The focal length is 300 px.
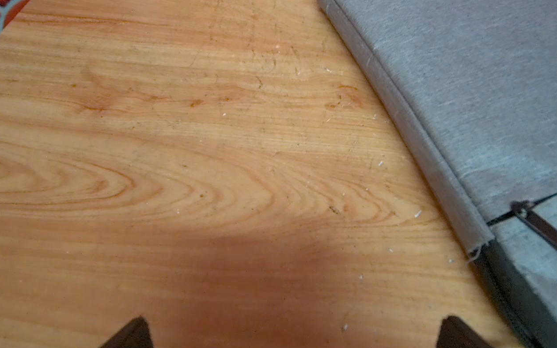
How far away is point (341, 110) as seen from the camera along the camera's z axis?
20.5 cm

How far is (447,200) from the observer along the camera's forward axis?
6.06 inches

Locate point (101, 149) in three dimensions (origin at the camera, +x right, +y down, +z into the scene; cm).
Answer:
(-11.4, -1.5, 19.6)

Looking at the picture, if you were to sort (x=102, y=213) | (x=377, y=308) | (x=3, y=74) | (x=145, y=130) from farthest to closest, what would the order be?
1. (x=3, y=74)
2. (x=145, y=130)
3. (x=102, y=213)
4. (x=377, y=308)

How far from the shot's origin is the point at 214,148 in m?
0.194

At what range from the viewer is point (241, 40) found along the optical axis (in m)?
0.242

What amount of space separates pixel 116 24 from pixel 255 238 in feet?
0.717

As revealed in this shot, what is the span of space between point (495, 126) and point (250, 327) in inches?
6.23

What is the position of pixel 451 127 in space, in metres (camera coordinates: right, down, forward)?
(0.092, -0.023, 0.154)

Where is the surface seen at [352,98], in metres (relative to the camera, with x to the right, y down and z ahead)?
(0.054, -0.051, 0.210)

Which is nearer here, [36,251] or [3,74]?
[36,251]

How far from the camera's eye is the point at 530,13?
0.633 ft

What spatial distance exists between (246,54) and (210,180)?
10.6 cm

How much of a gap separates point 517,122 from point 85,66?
292 mm

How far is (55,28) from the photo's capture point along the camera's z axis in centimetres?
25.8

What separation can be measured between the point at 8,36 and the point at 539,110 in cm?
38.9

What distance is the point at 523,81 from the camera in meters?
0.164

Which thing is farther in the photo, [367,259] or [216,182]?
[216,182]

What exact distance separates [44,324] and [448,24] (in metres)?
0.282

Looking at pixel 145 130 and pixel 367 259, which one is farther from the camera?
pixel 145 130

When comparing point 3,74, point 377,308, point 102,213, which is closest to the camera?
point 377,308

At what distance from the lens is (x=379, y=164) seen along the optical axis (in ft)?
0.607

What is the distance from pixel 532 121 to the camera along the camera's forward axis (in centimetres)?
15.0
